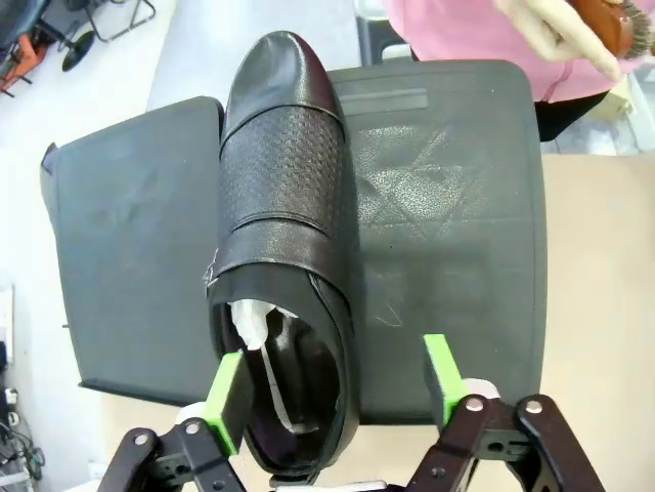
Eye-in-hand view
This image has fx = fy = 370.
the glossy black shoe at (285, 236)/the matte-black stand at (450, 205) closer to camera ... The glossy black shoe.
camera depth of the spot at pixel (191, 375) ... 0.29m.
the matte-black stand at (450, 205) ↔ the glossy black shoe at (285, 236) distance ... 0.12m.
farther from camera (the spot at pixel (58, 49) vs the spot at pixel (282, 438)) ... The spot at pixel (58, 49).
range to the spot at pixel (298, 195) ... 0.18m.
